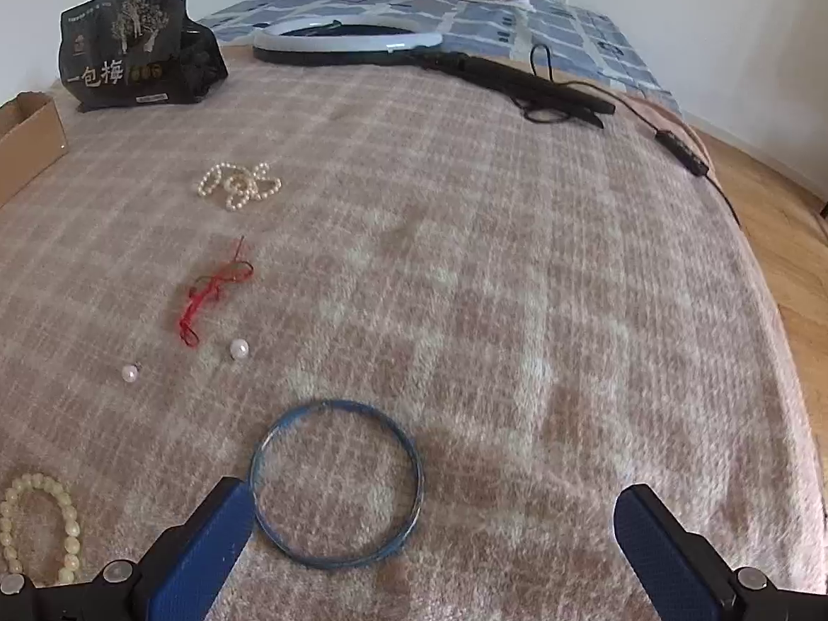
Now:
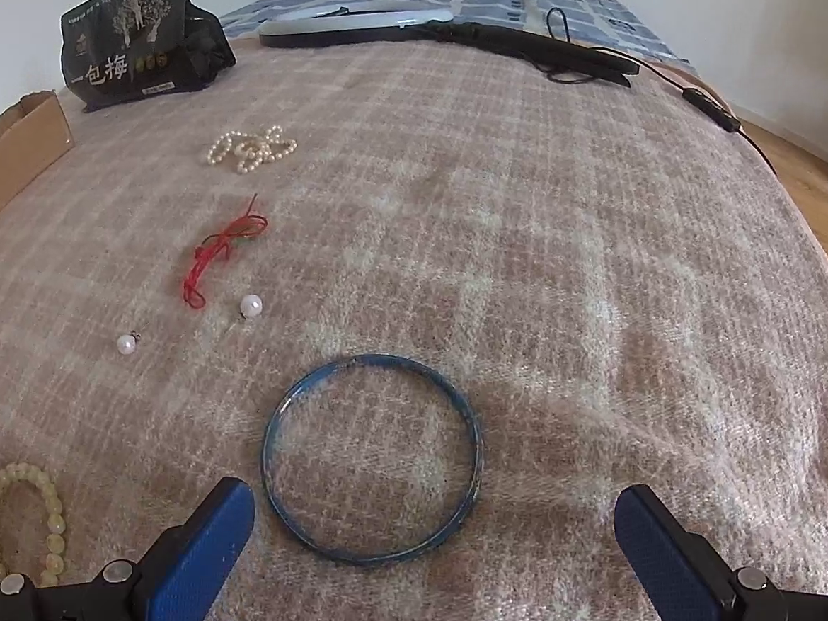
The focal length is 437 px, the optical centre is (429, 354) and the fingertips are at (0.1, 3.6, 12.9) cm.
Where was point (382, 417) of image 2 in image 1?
[345, 453]
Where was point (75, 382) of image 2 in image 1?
[82, 404]
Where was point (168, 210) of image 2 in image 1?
[162, 242]
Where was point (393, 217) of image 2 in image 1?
[363, 271]
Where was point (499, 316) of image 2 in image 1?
[446, 371]
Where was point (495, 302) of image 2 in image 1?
[443, 357]
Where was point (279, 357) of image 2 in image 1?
[262, 396]
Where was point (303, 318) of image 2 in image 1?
[283, 364]
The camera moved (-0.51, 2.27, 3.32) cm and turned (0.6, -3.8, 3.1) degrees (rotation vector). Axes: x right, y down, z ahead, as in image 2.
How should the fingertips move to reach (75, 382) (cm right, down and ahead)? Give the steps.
Match in image 1: (82, 404)
Lens distortion: noticeable, but triangulation still works here
Corrected for the turn = (82, 404) rotated by (-0.6, 3.8, -3.1) degrees = (130, 423)
Parallax in x = 130 - 75 = 55 px
Pixels from centre = 130 - 429 = -299 px
Depth = (focal length * move right - pixels from centre * move ahead) / parallax = (437 * (-0.51) - (-299) * 3.32) / 55 = (-222.87 - (-992.68)) / 55 = 769.81 / 55 = 14.0 cm
Right of the camera: about -15.1 cm
Down from the camera: about 1.2 cm
Offset = (right, down, depth) - fingertips = (-15.1, 1.2, 14.0) - (0.1, 3.6, 12.9) = (-15.2, -2.4, 1.1) cm
If I closed now, would that point be between the fingertips? no
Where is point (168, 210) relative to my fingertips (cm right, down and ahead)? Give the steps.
Match in image 1: (162, 242)
Lens distortion: too large to triangulate
Estimated depth: about 20.4 cm
Right of the camera: about -14.7 cm
Down from the camera: about -8.1 cm
Offset = (right, down, depth) - fingertips = (-14.7, -8.1, 20.4) - (0.1, 3.6, 12.9) = (-14.8, -11.7, 7.5) cm
If I closed now, would that point be between the fingertips? no
